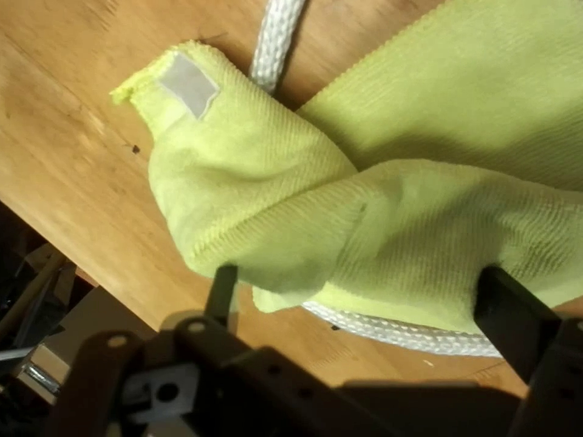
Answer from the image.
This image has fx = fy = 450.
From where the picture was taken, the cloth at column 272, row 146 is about 17.0cm away.
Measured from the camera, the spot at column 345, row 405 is 7.9cm away.
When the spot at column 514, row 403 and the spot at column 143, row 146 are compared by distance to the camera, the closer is the spot at column 514, row 403.
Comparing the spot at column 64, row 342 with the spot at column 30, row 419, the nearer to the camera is the spot at column 64, row 342.
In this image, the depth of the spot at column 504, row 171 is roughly 17.4cm.
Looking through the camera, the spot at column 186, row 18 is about 19.8cm away.
